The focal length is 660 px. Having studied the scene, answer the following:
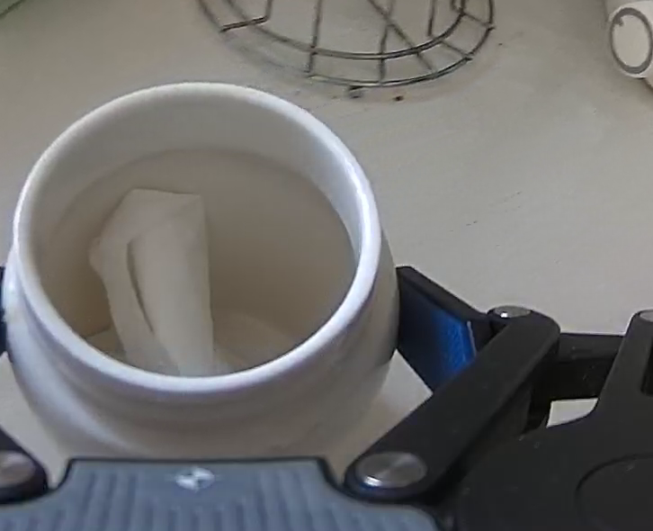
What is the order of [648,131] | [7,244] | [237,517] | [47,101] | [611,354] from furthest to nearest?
[648,131]
[47,101]
[7,244]
[611,354]
[237,517]

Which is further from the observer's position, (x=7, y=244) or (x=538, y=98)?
(x=538, y=98)

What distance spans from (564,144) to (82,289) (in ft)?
0.850

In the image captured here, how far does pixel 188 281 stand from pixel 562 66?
0.291m

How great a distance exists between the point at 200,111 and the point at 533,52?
28.0cm

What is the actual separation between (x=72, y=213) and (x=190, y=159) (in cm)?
2.7

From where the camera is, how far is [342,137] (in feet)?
0.988

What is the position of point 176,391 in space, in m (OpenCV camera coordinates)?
(-0.021, 0.018, 0.093)

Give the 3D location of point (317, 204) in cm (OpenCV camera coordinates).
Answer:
(-0.2, -1.2, 13.4)

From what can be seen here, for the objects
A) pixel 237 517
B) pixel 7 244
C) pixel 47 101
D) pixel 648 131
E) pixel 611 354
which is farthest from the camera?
pixel 648 131

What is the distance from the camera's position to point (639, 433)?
2.61 inches

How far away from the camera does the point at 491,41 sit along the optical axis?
34.9 centimetres

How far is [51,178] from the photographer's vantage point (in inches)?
4.36

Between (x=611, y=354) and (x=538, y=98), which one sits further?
(x=538, y=98)

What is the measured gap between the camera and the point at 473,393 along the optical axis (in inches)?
3.09

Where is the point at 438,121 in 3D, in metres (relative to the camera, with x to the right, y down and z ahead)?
(0.055, -0.067, 0.313)

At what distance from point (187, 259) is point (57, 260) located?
26 millimetres

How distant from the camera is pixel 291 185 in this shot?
0.135 m

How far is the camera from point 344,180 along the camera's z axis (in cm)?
12.0

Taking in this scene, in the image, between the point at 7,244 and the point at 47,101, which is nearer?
the point at 7,244

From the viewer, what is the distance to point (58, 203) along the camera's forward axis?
0.115m

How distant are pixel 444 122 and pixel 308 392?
0.235 metres

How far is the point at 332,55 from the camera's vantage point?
1.040ft
